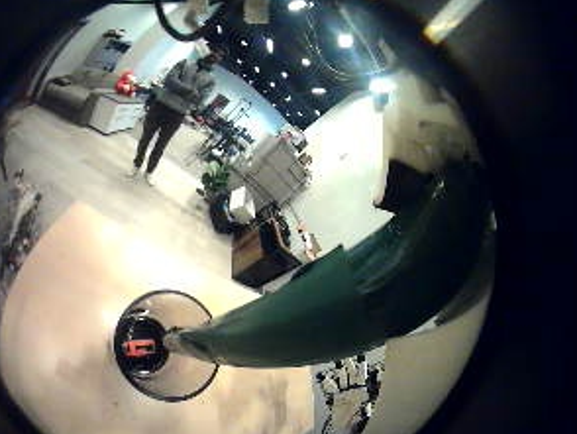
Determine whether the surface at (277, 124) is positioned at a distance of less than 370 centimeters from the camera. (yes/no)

no

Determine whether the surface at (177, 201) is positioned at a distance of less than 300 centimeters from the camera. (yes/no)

yes

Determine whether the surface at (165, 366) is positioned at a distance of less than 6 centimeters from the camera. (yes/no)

no

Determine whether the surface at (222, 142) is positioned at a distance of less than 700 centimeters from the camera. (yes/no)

yes

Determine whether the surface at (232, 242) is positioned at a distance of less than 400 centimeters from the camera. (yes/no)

yes

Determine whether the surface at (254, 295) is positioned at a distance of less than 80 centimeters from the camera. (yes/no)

yes

